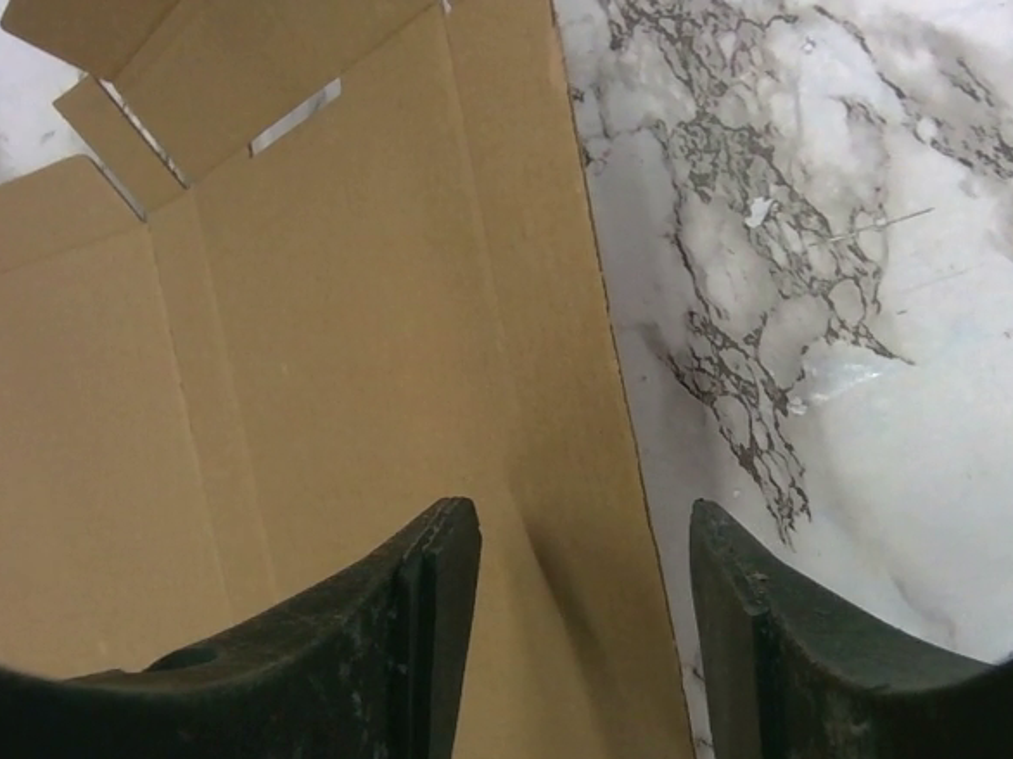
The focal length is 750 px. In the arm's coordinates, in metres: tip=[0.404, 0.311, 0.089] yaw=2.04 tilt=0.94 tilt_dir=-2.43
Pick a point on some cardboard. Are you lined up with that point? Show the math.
Cardboard: pixel (203, 376)
Going straight down, the gripper lands at: (668, 491)
Offset right in the picture ≈ -0.145 m
Offset up in the picture ≈ 0.037 m
Picture right, in the arm's axes = (cos(yaw), sin(yaw)) = (cos(2.04), sin(2.04)) = (-0.452, 0.892)
Picture up, in the arm's axes = (-sin(yaw), cos(yaw)) = (-0.892, -0.452)
Move = offset right * picture right + offset up * picture up = -0.145 * (-0.452, 0.892) + 0.037 * (-0.892, -0.452) = (0.033, -0.146) m
Goal = tip + move = (0.404, 0.311) + (0.033, -0.146) = (0.437, 0.165) m
Distance to move = sqrt(0.033^2 + (-0.146)^2) = 0.150 m
Lined up (within 0.02 m)? 0.150 >= 0.02, so no
